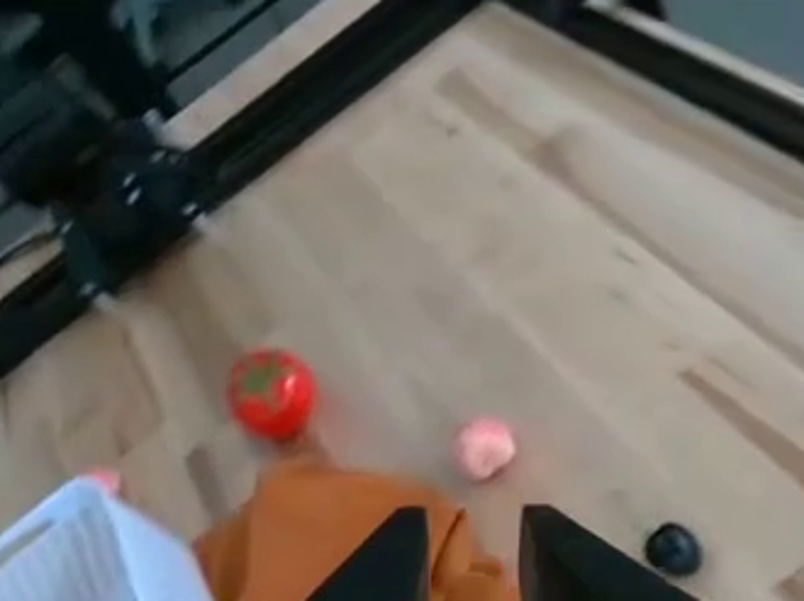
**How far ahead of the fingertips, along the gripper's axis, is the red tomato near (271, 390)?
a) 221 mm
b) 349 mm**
b)

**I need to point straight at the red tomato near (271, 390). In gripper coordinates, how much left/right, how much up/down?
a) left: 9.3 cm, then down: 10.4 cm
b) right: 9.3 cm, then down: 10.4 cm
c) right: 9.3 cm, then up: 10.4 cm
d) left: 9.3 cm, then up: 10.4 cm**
a)

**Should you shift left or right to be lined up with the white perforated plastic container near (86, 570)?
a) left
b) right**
a)

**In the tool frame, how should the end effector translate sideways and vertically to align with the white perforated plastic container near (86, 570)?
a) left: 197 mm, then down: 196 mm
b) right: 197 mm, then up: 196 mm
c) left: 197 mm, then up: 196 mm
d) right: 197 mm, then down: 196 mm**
a)

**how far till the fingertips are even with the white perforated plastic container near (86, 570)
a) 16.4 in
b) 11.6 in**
b)

